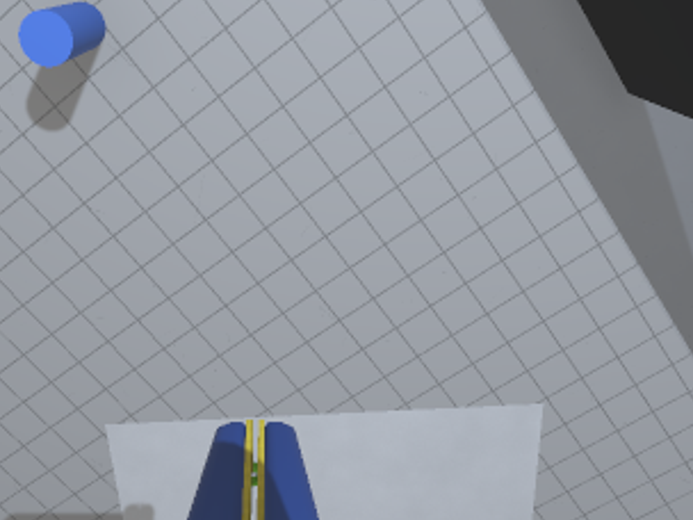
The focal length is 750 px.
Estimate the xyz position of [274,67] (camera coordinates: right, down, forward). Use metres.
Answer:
(-0.035, -0.092, 0.365)

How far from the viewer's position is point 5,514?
0.450 meters

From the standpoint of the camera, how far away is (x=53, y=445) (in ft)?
1.422

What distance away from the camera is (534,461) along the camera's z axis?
0.460 meters

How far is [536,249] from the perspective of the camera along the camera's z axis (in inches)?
16.12

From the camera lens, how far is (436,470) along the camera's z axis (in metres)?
0.458

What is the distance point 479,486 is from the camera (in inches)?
18.28

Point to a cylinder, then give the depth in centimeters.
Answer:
(60, 33), 29.5 centimeters

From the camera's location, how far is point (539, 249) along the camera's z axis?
0.409 metres

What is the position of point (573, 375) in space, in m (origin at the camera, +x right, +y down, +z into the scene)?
(0.128, 0.066, 0.439)

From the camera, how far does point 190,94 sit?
1.201 feet
